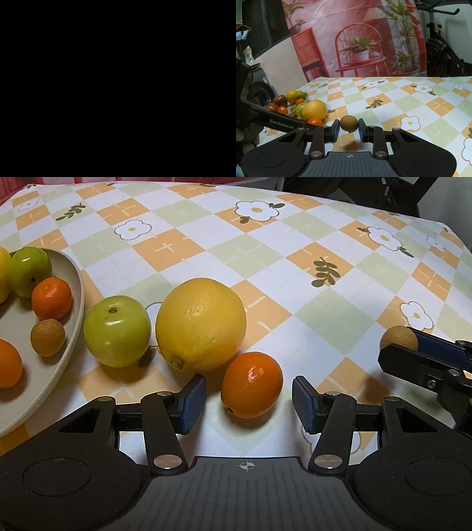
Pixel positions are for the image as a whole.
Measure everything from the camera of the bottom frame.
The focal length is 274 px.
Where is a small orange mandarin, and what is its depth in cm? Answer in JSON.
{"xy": [251, 384], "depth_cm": 14.1}
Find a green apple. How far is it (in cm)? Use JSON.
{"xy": [116, 329], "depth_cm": 15.2}
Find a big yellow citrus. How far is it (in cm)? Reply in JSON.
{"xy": [201, 324], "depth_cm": 15.0}
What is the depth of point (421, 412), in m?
0.079
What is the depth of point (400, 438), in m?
0.063
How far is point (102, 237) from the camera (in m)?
0.264
